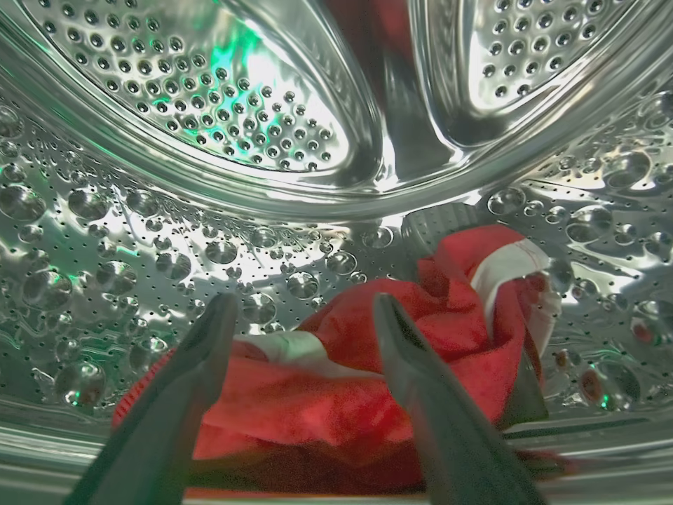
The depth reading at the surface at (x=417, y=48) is 25 centimeters.
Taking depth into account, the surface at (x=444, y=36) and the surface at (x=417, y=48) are 2 centimeters apart.
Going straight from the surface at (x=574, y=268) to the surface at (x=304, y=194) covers 23 centimeters.
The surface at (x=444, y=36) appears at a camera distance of 25 centimeters.
